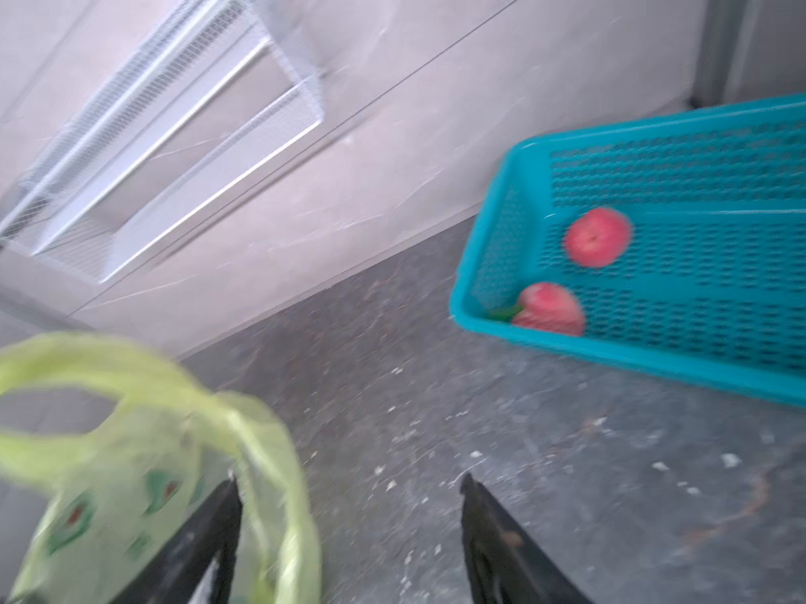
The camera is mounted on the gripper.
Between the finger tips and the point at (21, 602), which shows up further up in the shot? the finger tips
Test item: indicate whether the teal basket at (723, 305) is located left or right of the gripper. right
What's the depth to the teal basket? roughly 34 cm
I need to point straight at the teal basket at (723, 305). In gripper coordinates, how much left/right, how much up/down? right 36 cm, then down 6 cm
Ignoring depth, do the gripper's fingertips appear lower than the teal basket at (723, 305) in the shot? yes
